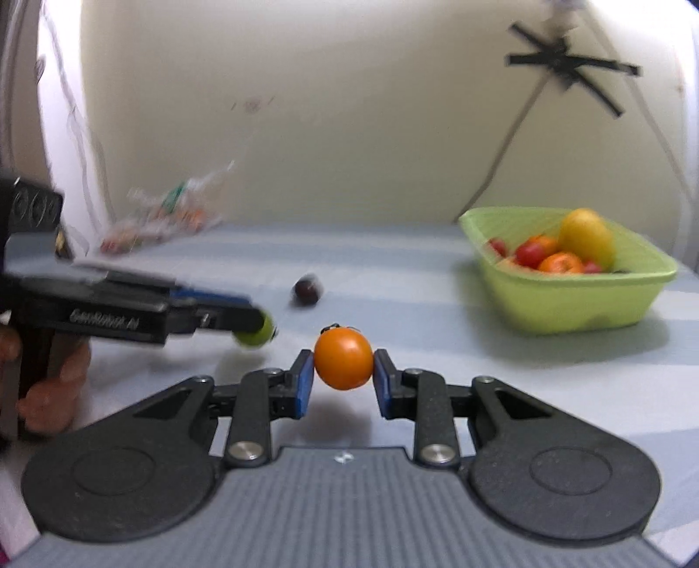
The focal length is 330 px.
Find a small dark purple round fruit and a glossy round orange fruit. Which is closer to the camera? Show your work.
Small dark purple round fruit: at (308, 289), depth ≈ 27.5 cm
Glossy round orange fruit: at (343, 358), depth ≈ 13.3 cm
Compare the depths: 13.3 < 27.5
Closer to the camera: glossy round orange fruit
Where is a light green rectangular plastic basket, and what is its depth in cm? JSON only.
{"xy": [568, 302], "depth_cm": 16.9}
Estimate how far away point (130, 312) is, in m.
0.116
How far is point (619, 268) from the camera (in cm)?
22.3
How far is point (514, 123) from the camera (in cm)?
36.8
